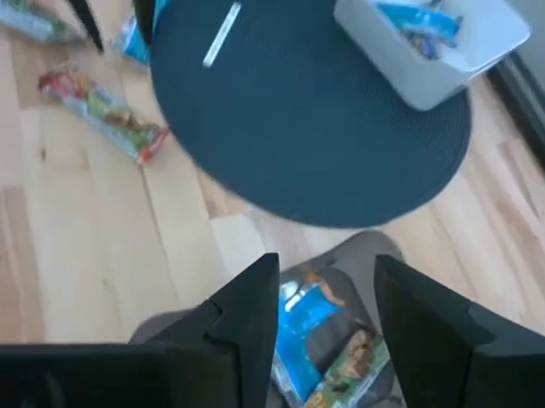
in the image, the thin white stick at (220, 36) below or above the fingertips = Above.
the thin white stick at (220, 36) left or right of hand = Left.
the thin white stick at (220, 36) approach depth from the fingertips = 35.9 centimetres.
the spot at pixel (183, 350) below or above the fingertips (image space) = Below.
